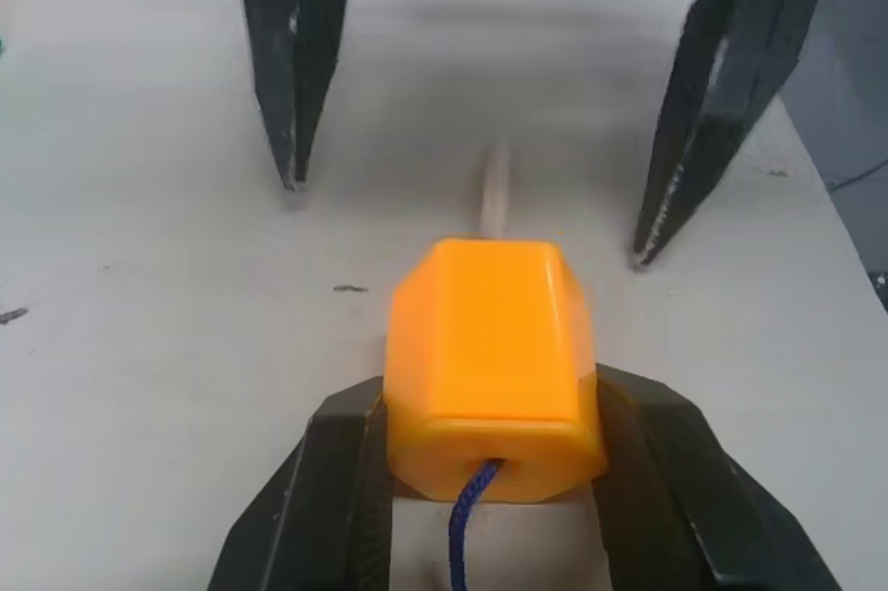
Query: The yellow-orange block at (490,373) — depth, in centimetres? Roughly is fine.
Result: Approximately 8 cm
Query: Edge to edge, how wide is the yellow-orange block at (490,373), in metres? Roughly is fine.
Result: Approximately 0.03 m
